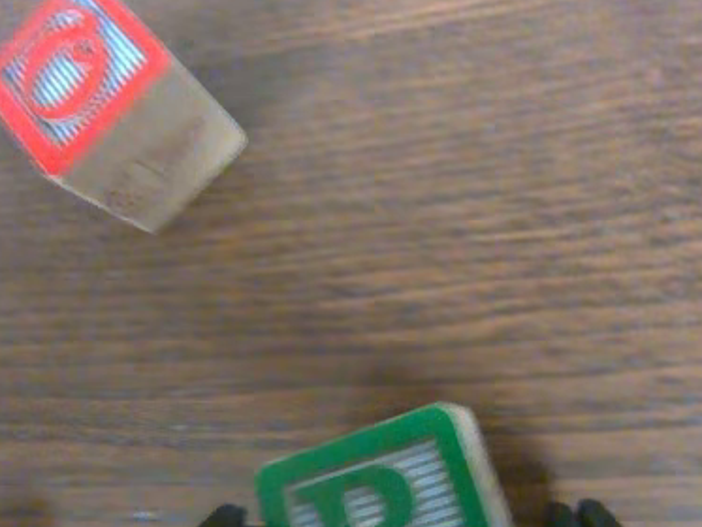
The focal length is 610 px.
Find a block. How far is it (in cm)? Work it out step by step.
Location: (125, 132)
Opposite edges: (43, 171), (168, 51)
Span in pixels = sqrt((168 - 43)**2 + (171 - 51)**2) = 173 px
True span ~ 3.1 cm
Distance from the camera = focal length * true span / span in pixels = 610 * 3.1 / 173 = 10.9 cm
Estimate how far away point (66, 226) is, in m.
0.144
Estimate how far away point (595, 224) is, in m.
0.116
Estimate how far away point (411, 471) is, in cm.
9.0
